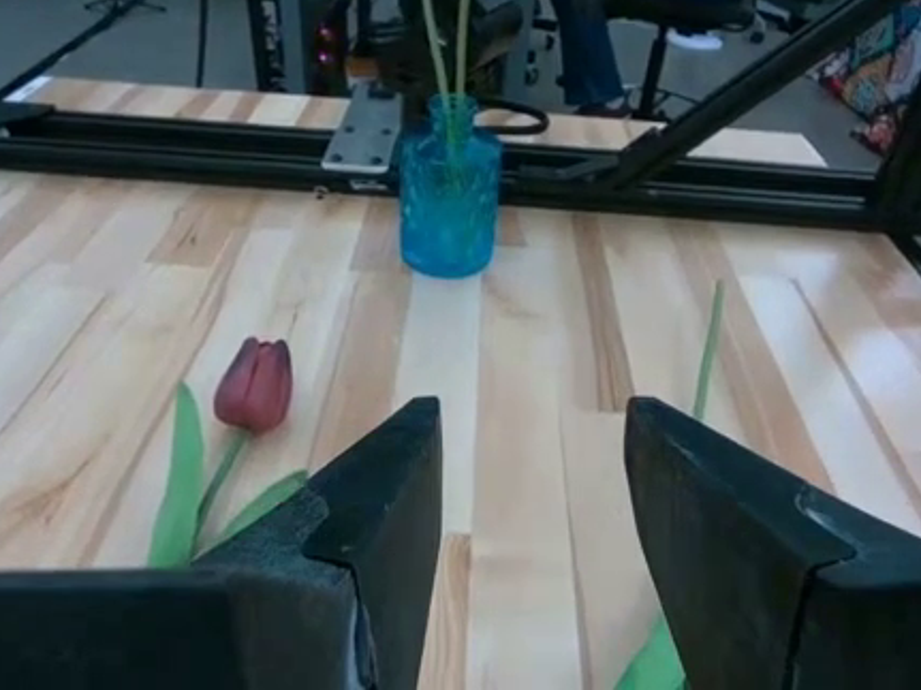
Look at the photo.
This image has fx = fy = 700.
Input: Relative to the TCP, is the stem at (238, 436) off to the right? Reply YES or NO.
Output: NO
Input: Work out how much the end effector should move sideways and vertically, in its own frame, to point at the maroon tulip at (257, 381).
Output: 11.0 cm left, then 8.5 cm down
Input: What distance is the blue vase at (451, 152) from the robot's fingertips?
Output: 33.4 cm
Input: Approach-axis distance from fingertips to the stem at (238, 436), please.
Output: 19.9 cm
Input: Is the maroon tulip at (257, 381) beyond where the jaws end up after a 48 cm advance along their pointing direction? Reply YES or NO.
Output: NO
